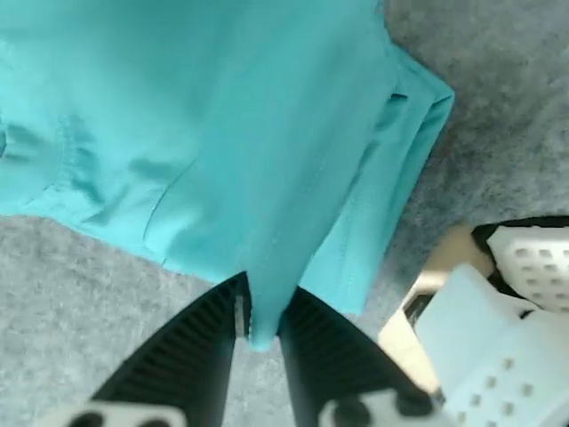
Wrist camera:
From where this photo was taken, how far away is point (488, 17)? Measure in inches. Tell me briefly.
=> The depth is 6.4 inches.
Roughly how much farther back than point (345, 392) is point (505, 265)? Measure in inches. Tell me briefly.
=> Roughly 4.3 inches.
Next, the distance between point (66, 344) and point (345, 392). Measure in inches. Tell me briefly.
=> 8.0 inches
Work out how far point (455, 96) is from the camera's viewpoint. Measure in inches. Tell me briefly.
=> Its depth is about 6.8 inches.
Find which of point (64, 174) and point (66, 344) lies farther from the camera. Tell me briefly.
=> My answer is point (66, 344).
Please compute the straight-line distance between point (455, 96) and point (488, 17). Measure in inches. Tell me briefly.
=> I get 1.3 inches.
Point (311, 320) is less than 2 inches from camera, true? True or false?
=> false
